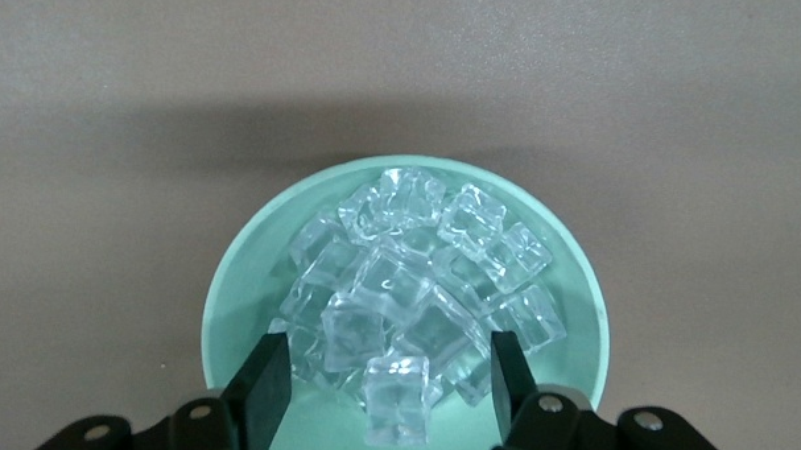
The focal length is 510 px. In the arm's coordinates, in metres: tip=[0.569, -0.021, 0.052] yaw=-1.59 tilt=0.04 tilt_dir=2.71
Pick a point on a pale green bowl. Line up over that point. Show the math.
Pale green bowl: at (318, 446)
Going straight down, the gripper lands at: (394, 316)
Error right in the image ≈ -0.028 m
Error up in the image ≈ -0.047 m
Image right, in the arm's axes = (cos(yaw), sin(yaw)) = (cos(-1.59), sin(-1.59)) = (-0.019, -1.000)
Image up, in the arm's axes = (-sin(yaw), cos(yaw)) = (1.000, -0.019)
Move = error right * image right + error up * image up = -0.028 * (-0.019, -1.000) + (-0.047) * (1.000, -0.019) = (-0.046, 0.029) m
Goal = tip + move = (0.569, -0.021) + (-0.046, 0.029) = (0.523, 0.008) m
Distance to move = sqrt((-0.046)^2 + 0.029^2) = 0.054 m
Lined up before moving (within 0.02 m)? 0.054 >= 0.02, so no
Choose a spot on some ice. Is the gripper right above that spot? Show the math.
Ice: at (395, 387)
Going straight down, the gripper lands at: (394, 316)
Error right in the image ≈ 0.000 m
Error up in the image ≈ -0.025 m
Image right, in the arm's axes = (cos(yaw), sin(yaw)) = (cos(-1.59), sin(-1.59)) = (-0.019, -1.000)
Image up, in the arm's axes = (-sin(yaw), cos(yaw)) = (1.000, -0.019)
Move = error right * image right + error up * image up = 0.000 * (-0.019, -1.000) + (-0.025) * (1.000, -0.019) = (-0.025, 0.000) m
Goal = tip + move = (0.569, -0.021) + (-0.025, 0.000) = (0.544, -0.021) m
Distance to move = sqrt((-0.025)^2 + 0.000^2) = 0.025 m
Lined up (within 0.02 m)? 0.025 >= 0.02, so no
